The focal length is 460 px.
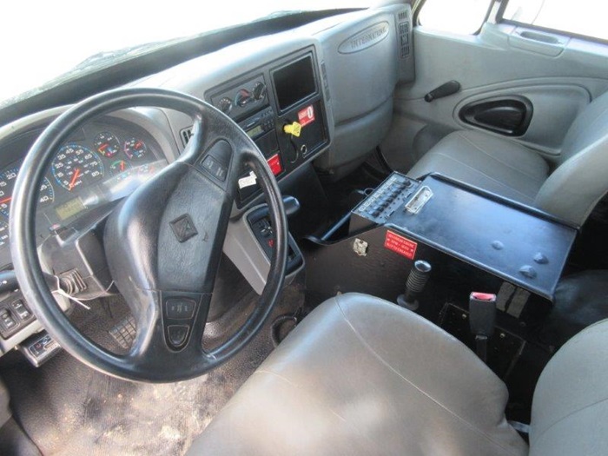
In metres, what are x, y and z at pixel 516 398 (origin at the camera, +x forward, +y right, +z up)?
(1.35, 0.62, -0.49)

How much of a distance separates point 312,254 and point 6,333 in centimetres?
94

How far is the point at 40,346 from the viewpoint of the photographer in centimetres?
116

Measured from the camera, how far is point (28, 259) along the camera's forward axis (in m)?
0.66

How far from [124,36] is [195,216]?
2.49ft

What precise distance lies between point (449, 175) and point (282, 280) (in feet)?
3.27

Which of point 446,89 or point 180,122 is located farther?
point 446,89

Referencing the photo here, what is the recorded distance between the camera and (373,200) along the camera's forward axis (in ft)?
4.78

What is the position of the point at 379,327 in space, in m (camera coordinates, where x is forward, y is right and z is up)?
(1.07, 0.17, -0.23)

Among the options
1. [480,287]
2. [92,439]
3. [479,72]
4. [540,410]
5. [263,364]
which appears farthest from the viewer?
[479,72]

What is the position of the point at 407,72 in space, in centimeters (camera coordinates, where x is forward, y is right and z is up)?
(222, 50, 74)

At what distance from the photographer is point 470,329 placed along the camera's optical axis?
1266 mm

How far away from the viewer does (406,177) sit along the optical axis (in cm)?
157

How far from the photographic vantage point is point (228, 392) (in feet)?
5.33

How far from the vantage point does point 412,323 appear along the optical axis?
1.07 m

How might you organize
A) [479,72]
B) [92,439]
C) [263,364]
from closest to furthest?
[263,364]
[92,439]
[479,72]

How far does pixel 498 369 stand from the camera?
4.38ft

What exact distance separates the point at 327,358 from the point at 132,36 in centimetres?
106

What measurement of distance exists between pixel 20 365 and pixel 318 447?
1102mm

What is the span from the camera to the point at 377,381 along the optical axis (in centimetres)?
98

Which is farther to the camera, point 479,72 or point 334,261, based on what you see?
point 479,72

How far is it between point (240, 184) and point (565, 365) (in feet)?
3.03

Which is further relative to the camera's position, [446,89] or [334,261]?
[446,89]
